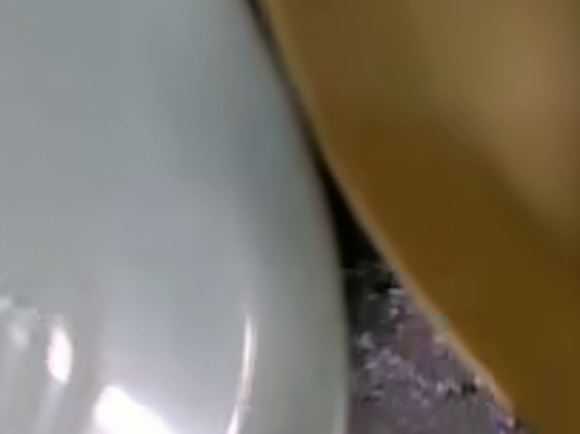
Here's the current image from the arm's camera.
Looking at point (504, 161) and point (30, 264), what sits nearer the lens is point (504, 161).
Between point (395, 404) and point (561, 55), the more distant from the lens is point (395, 404).
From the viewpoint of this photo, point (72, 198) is 122 mm away.
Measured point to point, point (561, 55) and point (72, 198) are 63 mm apart.
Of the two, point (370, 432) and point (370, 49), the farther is point (370, 432).
